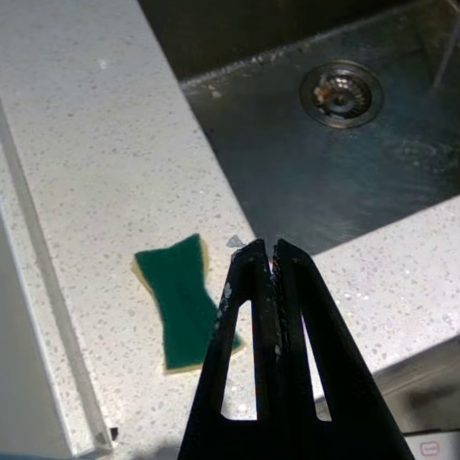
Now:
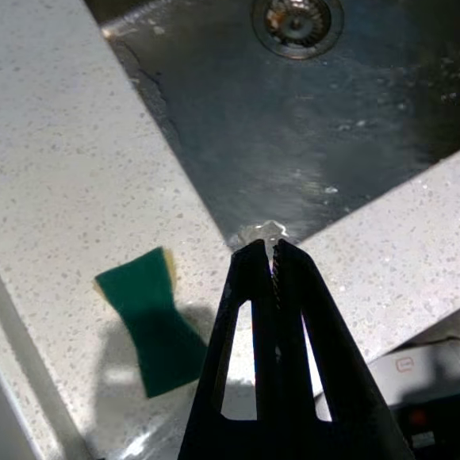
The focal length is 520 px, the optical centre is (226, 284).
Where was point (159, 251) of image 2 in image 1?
[195, 238]
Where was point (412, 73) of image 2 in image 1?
[443, 147]
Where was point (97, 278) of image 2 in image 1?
[136, 257]
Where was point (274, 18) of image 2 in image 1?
[321, 94]
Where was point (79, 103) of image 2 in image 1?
[142, 117]
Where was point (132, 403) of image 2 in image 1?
[152, 377]
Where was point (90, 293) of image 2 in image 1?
[128, 273]
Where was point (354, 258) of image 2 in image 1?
[377, 269]
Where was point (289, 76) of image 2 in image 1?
[330, 142]
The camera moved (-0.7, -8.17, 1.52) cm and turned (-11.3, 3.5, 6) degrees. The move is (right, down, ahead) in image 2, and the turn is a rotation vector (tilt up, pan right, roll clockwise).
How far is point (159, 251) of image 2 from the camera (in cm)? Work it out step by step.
Match in image 1: (195, 238)
Lens distortion: small
Corrected for the turn = (195, 238) rotated by (11.3, -3.5, -6) degrees = (151, 136)
Shift in y = 136 - 251 = -115 px
Pixels from centre = 136 - 284 = -148 px
Depth = (focal length * move down - pixels from centre * move ahead) / shift = (520 * (-8.17) - (-148) * 1.52) / (-115) = (-4248.4 - (-224.96)) / (-115) = -4023.44 / (-115) = 35.0 cm
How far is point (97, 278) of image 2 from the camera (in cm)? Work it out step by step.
Match in image 1: (136, 257)
Lens distortion: small
Corrected for the turn = (136, 257) rotated by (11.3, -3.5, -6) degrees = (92, 163)
Shift in y = 163 - 278 = -115 px
Pixels from centre = 163 - 284 = -121 px
Depth = (focal length * move down - pixels from centre * move ahead) / shift = (520 * (-8.17) - (-121) * 1.52) / (-115) = (-4248.4 - (-183.92)) / (-115) = -4064.48 / (-115) = 35.3 cm
